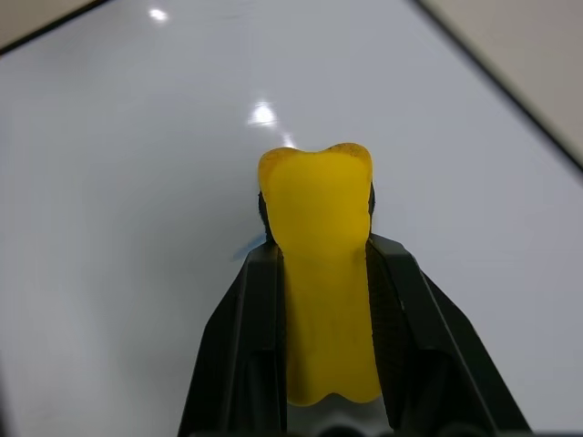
lens-to-point x=277, y=394 distance ... 2.6in
front-most of point x=263, y=323, point x=340, y=217 ... point x=263, y=323
point x=275, y=160 → point x=354, y=199 length ... 1.0in
viewer distance to point x=296, y=317 ... 3.5in
camera range to point x=301, y=326 ... 3.5in
point x=354, y=199 depth from viewpoint ... 3.8in
